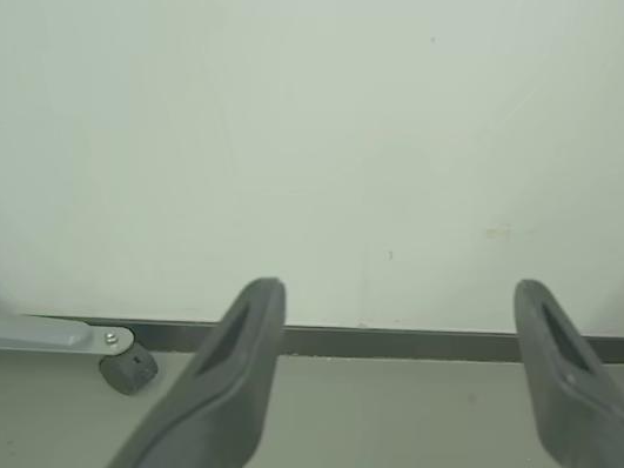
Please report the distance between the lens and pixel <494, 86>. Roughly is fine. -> 59 centimetres
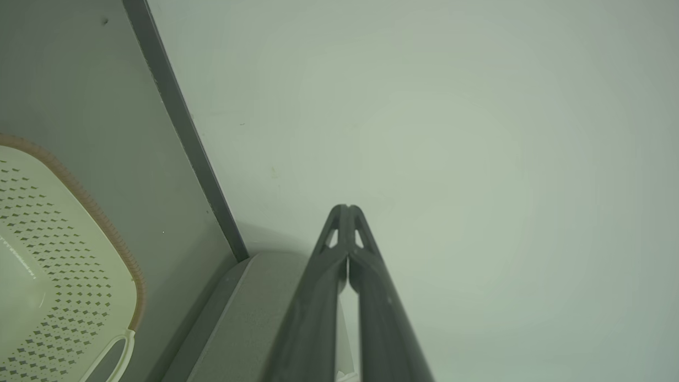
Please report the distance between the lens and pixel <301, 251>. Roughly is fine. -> 77 centimetres
